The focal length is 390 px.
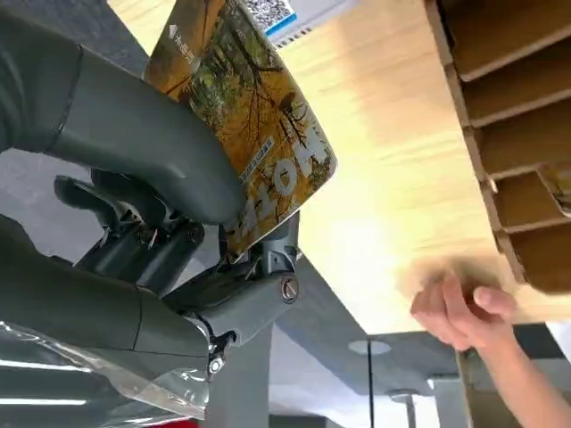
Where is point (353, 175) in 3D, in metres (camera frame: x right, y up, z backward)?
(0.056, 0.033, -0.330)

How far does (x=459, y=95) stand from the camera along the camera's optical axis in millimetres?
154

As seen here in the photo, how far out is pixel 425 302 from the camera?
1.441 feet

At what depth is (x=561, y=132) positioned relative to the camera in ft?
0.51

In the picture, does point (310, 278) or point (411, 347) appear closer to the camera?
point (310, 278)

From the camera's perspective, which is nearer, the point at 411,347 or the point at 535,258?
the point at 535,258

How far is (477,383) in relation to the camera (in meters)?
2.34

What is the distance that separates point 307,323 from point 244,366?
1.49 metres

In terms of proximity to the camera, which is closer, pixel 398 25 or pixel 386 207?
pixel 398 25

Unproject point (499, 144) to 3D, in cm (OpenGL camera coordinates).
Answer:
(8.8, 2.9, -16.7)

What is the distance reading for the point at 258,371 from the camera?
1.10m

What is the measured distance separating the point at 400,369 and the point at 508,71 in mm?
3228

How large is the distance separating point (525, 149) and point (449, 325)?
30.6 cm

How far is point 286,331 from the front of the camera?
2.62 metres

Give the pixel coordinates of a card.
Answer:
(252, 117)

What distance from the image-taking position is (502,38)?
14.9 cm

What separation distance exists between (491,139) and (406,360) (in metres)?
3.00

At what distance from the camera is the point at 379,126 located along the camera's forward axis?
0.29 m
